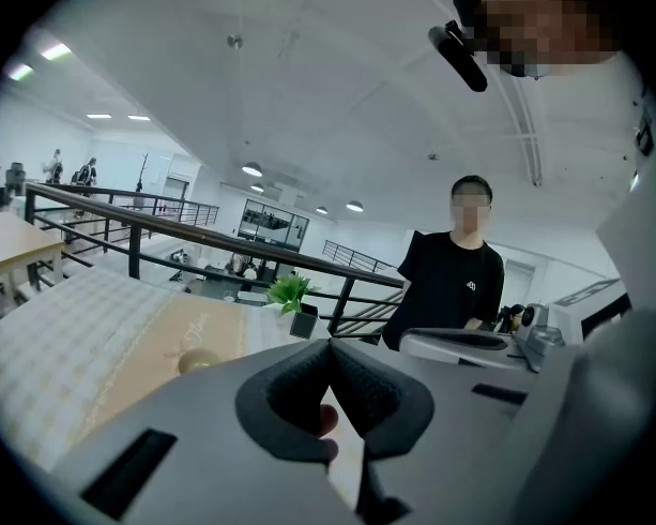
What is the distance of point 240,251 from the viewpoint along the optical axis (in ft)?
2.634

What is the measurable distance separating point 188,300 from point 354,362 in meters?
0.760

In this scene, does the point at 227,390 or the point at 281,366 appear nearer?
the point at 227,390

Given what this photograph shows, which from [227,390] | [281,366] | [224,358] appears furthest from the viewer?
[224,358]

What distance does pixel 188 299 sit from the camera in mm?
550

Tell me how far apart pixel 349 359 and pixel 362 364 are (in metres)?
0.012

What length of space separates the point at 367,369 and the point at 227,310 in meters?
0.715

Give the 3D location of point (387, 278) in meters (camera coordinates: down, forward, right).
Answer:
(0.129, 1.284, 0.493)

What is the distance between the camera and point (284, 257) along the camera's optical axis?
0.893m

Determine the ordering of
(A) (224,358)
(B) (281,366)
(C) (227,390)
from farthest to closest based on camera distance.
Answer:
(A) (224,358) → (B) (281,366) → (C) (227,390)

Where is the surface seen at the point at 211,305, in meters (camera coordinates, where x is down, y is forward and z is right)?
(0.185, 0.585, -0.490)

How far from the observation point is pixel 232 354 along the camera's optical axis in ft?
1.375

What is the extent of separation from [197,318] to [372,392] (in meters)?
0.667

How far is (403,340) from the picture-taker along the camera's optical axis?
136mm

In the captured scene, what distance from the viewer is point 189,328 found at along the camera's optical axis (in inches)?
16.70

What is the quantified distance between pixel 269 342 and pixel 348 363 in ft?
1.812

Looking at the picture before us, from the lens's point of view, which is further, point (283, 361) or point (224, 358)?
point (224, 358)

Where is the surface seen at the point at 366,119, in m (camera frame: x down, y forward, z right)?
(-2.024, 1.804, 0.547)

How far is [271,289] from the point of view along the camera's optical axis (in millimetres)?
555

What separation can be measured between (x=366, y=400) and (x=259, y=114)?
3.334 meters

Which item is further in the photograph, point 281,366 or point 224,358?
point 224,358

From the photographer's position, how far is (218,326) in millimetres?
502

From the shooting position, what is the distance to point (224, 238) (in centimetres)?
75.6
